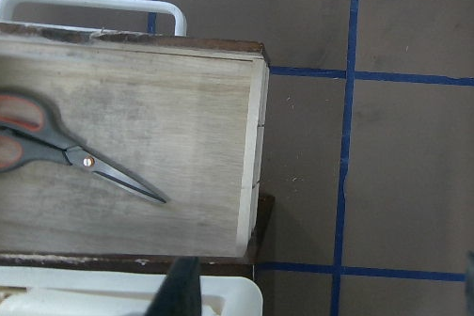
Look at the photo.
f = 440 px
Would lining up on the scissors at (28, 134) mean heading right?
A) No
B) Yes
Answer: A
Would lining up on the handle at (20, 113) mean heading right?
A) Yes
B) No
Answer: B
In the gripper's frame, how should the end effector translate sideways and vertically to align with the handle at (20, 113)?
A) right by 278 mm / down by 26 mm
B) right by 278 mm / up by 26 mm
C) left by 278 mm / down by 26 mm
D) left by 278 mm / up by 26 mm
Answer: D
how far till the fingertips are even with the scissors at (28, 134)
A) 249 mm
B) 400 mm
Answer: A
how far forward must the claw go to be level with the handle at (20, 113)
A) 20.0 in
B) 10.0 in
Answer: B
